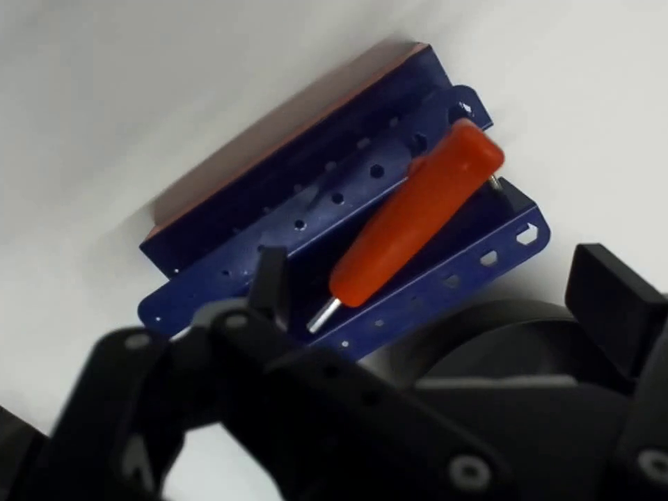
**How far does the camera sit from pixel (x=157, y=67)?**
about 242 mm

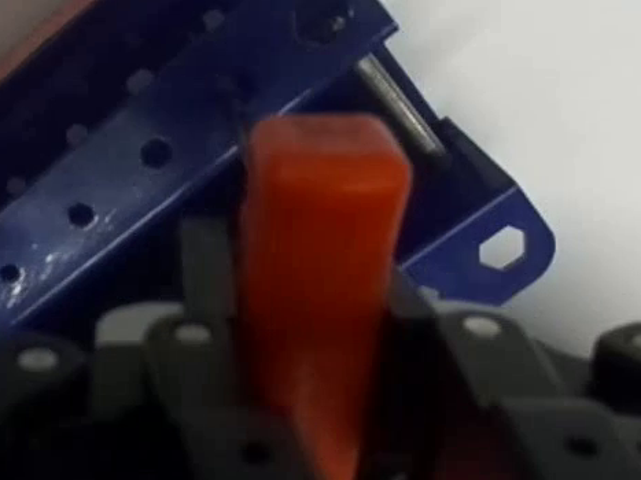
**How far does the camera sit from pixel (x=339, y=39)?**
about 195 mm

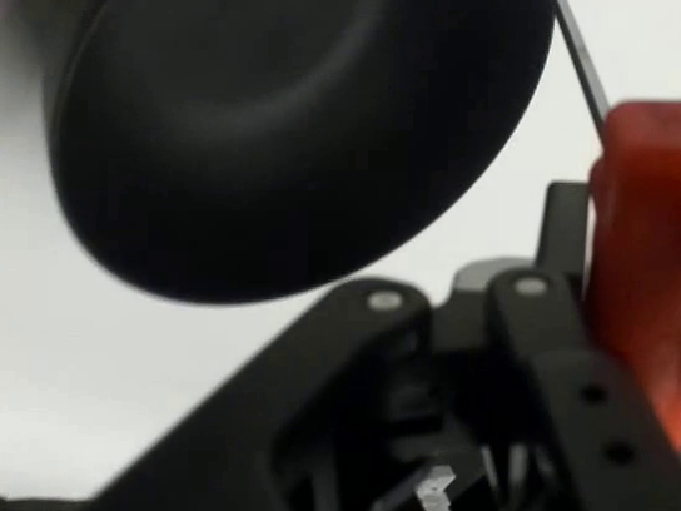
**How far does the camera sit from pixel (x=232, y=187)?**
about 332 mm

